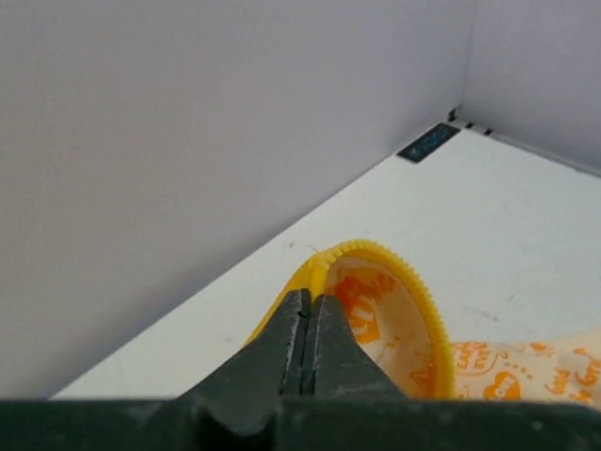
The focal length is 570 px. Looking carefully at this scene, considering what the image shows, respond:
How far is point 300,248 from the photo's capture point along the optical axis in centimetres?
58.7

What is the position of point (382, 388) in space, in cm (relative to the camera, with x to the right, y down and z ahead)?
(1.3, 2.5, 8.5)

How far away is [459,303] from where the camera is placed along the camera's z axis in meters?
0.52

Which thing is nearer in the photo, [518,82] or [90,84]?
[90,84]

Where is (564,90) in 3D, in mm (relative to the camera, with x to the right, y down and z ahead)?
(335, -172, 701)

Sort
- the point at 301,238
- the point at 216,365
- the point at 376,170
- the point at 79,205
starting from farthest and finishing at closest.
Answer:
the point at 376,170
the point at 301,238
the point at 216,365
the point at 79,205

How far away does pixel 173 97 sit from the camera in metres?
0.43

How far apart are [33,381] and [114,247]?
0.12 m

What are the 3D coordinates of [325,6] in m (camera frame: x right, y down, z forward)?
(0.023, -0.196, 0.512)

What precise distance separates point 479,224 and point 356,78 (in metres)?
0.20

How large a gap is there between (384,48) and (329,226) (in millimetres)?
200

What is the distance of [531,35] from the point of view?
698 millimetres

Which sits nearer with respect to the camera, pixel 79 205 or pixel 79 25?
pixel 79 25

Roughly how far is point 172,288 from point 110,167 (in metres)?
0.14

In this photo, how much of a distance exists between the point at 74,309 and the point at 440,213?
0.38 meters

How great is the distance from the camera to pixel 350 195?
2.152 ft

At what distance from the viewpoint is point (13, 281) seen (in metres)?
0.39

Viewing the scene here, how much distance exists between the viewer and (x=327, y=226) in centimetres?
61.3

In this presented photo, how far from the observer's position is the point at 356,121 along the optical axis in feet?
2.05

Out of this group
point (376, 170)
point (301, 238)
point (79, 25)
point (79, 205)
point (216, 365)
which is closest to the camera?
point (79, 25)

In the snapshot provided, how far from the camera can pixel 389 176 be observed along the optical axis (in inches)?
26.84

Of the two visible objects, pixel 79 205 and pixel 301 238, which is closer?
pixel 79 205

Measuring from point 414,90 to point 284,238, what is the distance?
10.06 inches
